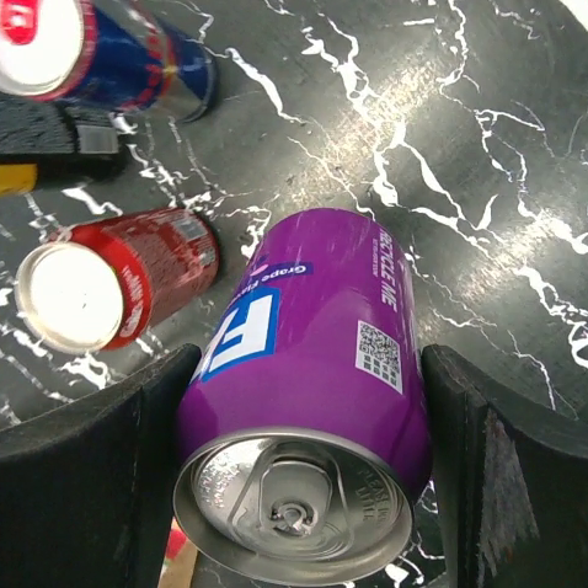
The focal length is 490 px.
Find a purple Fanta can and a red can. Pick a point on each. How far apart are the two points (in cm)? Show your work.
Purple Fanta can: pixel (304, 443), depth ≈ 9.6 cm
Red can: pixel (107, 279), depth ≈ 22.1 cm
Gap in the image plane ≈ 10.6 cm
Depth gap = 22.1 − 9.6 = 12.5 cm
Distance = √(gap in the image plane² + depth gap²) = √(10.6² + 12.5²) = 16.4 cm
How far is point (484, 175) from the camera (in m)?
0.294
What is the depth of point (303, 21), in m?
0.284
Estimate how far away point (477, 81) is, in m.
0.280
